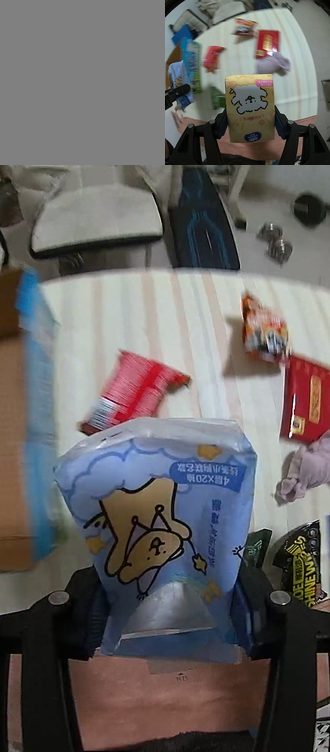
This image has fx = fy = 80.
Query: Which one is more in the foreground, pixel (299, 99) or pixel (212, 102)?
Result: Pixel (299, 99)
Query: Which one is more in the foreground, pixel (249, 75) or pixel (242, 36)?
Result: Pixel (249, 75)
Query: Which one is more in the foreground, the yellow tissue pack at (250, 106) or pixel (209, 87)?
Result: The yellow tissue pack at (250, 106)
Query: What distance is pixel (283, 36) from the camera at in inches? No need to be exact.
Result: 9 inches
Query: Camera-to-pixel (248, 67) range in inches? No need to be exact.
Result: 10 inches
